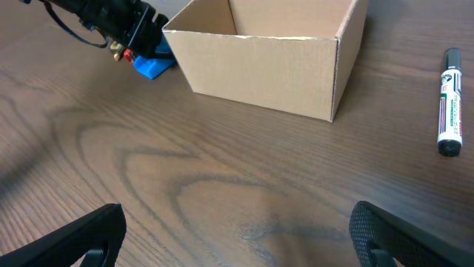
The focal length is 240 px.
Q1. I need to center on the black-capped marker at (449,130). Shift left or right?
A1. Right, I think.

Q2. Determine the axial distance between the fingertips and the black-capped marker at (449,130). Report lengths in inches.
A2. 4.5 in forward.

